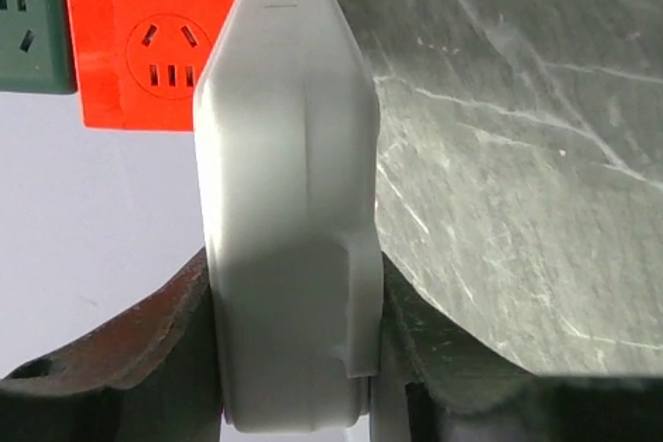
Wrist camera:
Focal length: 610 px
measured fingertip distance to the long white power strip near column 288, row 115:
0.058 meters
